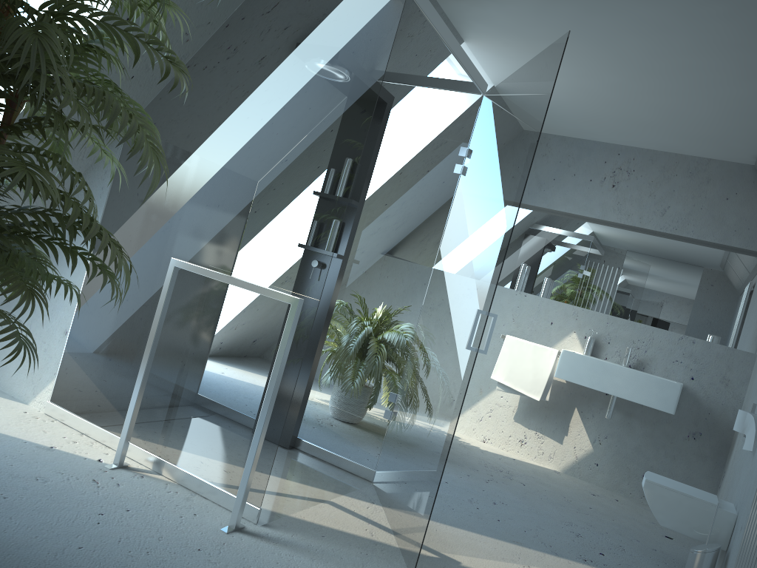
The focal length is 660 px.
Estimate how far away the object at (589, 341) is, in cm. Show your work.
Opposite edges: (593, 330), (586, 355)
Real size ≈ 19.4 cm
Apparent size = √((593 − 586)² + (355 − 330)²) = 26 px
Distance = focal length × real size / apparent size = 660 × 19.4 / 26 = 492.5 cm
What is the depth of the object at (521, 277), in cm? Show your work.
Opposite edges: (528, 264), (516, 290)
Real size ≈ 22.8 cm
Apparent size = √((528 − 516)² + (290 − 264)²) = 29 px
Distance = focal length × real size / apparent size = 660 × 22.8 / 29 = 518.9 cm
